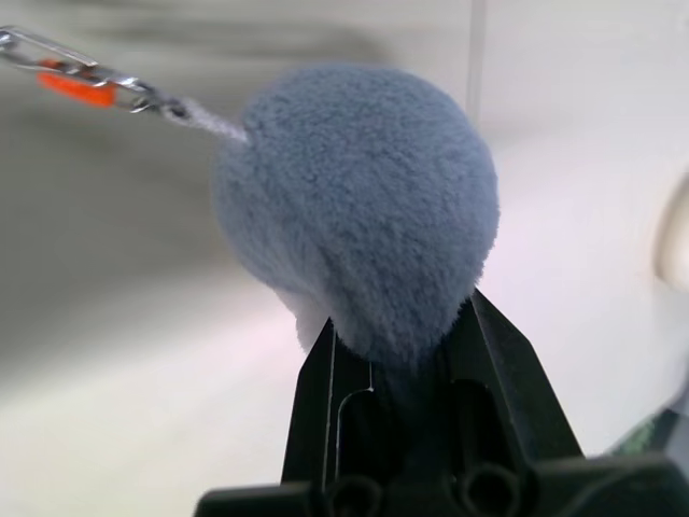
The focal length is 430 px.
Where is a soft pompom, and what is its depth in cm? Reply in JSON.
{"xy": [357, 193], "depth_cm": 6.2}
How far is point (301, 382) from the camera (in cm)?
6.6
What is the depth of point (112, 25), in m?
0.092
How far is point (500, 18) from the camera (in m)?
0.176
